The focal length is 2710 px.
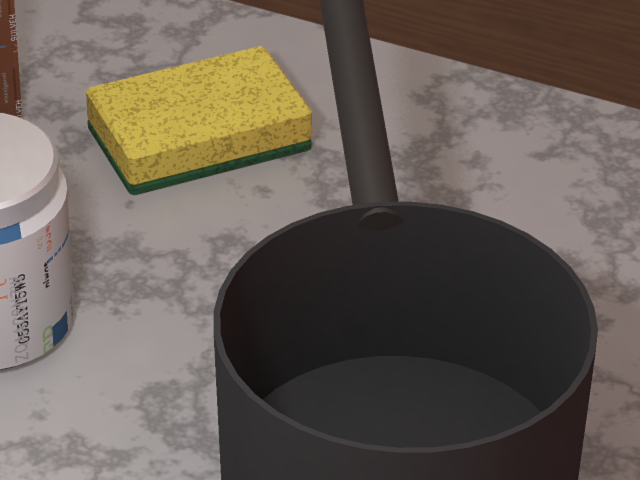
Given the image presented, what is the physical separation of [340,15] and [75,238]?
0.18 m

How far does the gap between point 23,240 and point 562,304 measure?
25.1 centimetres

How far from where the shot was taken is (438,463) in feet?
3.73

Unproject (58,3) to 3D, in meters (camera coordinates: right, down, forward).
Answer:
(-0.150, -0.136, 1.555)

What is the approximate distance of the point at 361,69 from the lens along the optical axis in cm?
131.7

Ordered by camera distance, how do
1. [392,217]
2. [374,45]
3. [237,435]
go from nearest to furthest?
1. [237,435]
2. [392,217]
3. [374,45]

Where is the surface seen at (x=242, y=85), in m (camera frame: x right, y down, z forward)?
(-0.041, -0.083, 1.449)

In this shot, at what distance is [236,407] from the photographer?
1.17m

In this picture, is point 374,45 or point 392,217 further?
point 374,45

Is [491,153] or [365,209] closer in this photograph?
[365,209]

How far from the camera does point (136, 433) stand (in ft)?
4.19

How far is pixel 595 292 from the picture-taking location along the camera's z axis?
1.36 metres

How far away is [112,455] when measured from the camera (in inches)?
49.77

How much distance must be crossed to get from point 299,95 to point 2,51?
159 mm

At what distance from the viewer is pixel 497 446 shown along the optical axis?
1.14 meters

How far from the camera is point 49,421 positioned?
1.28 meters

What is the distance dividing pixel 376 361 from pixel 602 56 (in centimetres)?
162.1
